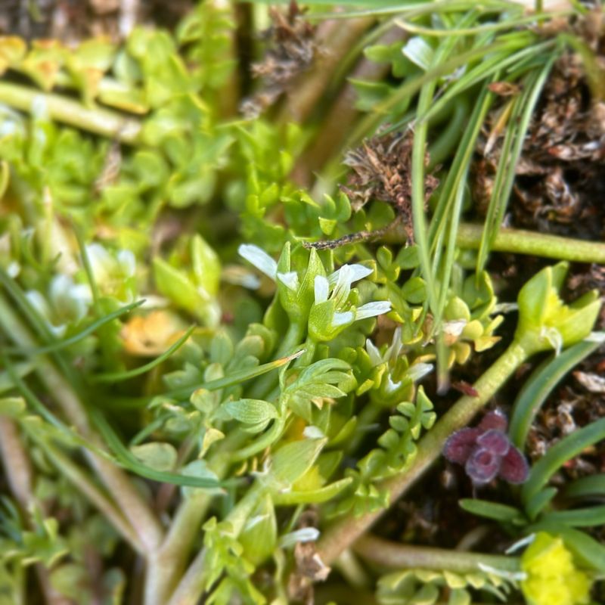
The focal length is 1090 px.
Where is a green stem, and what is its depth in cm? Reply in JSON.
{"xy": [426, 451], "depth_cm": 8.5}
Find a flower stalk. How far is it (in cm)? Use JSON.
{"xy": [526, 342], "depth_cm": 8.4}
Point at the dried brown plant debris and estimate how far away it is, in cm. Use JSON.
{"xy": [382, 182], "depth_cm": 8.3}
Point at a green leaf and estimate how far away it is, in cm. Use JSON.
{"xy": [543, 389], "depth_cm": 8.4}
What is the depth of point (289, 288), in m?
0.08
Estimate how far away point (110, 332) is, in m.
0.09
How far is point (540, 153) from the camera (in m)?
0.09
